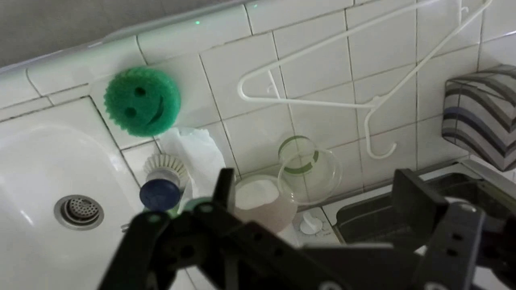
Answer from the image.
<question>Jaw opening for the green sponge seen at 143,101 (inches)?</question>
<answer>about 4.0in</answer>
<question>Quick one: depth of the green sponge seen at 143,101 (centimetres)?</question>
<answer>about 41.2cm</answer>
